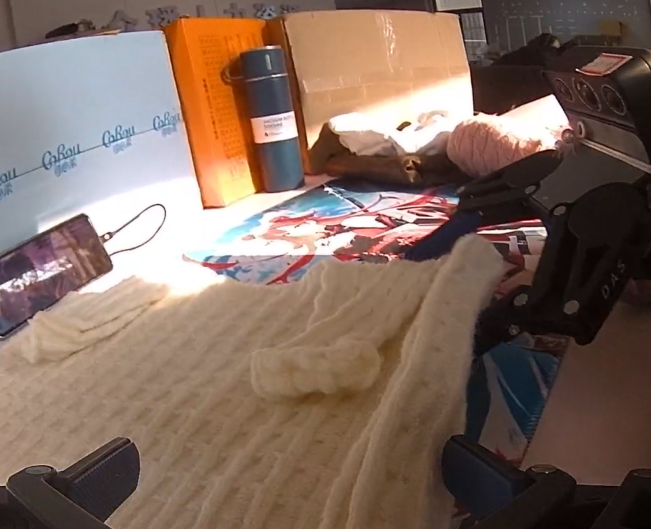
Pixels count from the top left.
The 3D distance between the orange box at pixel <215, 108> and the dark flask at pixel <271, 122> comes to 8 cm.
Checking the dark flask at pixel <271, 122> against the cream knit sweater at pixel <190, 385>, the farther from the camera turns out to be the dark flask.
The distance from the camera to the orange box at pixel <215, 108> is 64 cm.
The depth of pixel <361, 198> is 59 cm.
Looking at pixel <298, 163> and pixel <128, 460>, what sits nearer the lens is pixel <128, 460>.
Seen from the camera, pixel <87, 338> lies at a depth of 28 cm.
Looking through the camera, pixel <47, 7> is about 317 cm away.
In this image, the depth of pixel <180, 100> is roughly 61 cm.
